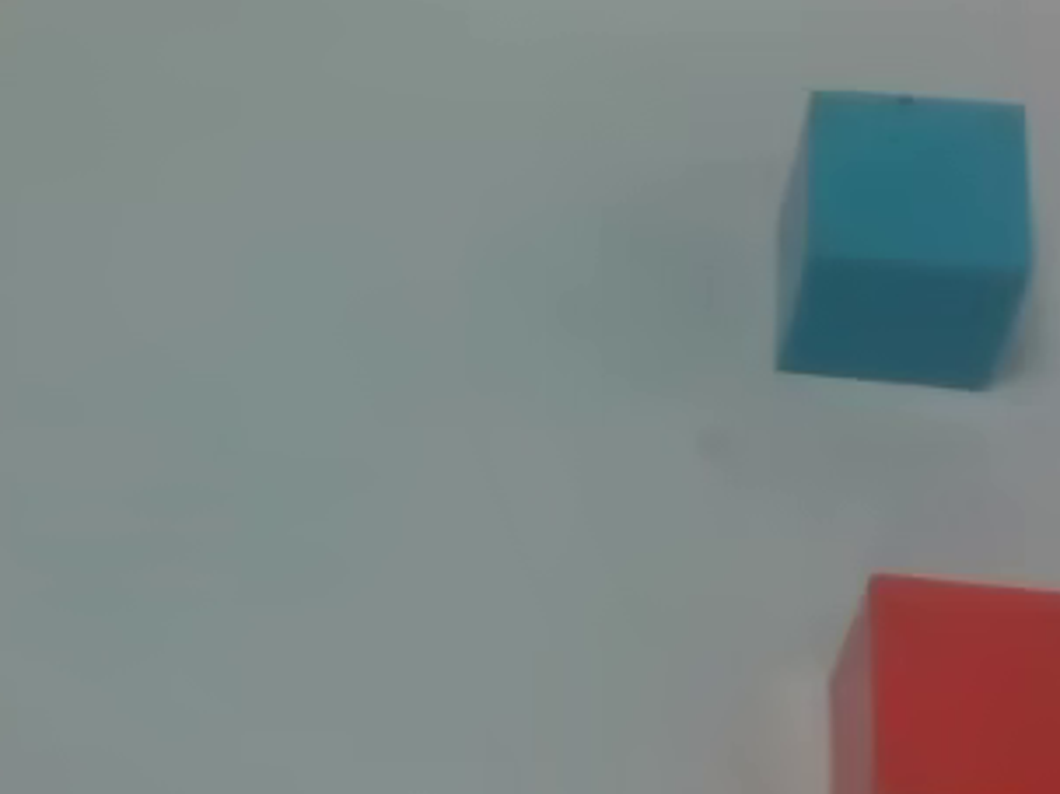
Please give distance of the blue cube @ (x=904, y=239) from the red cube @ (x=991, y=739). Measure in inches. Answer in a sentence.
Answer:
Taking depth into account, the blue cube @ (x=904, y=239) and the red cube @ (x=991, y=739) are 4.0 inches apart.
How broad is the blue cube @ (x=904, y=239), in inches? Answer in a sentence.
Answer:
Side to side, the width of the blue cube @ (x=904, y=239) is about 1.7 inches.
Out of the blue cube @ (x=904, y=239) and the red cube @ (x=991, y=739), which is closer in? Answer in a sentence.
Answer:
Looking at the blue cube @ (x=904, y=239) and the red cube @ (x=991, y=739), the camera sits closer to the red cube.
